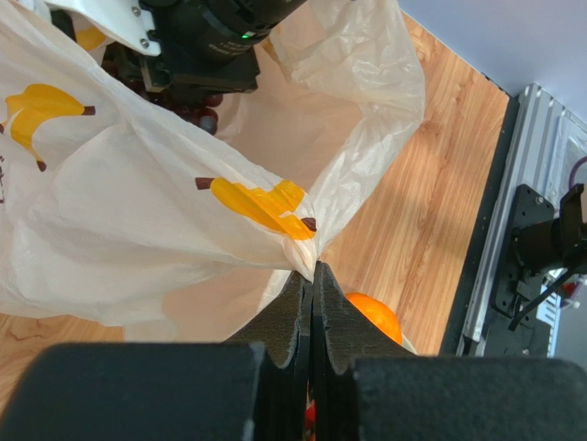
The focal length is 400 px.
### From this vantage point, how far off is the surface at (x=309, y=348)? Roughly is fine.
Around 0.07 metres.

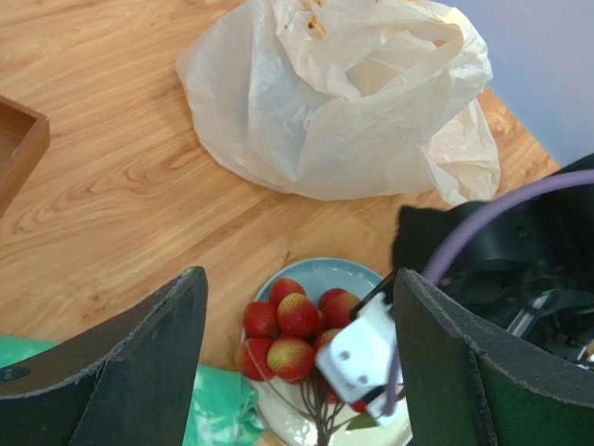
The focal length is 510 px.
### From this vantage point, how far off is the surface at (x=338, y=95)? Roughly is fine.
Around 0.38 metres.

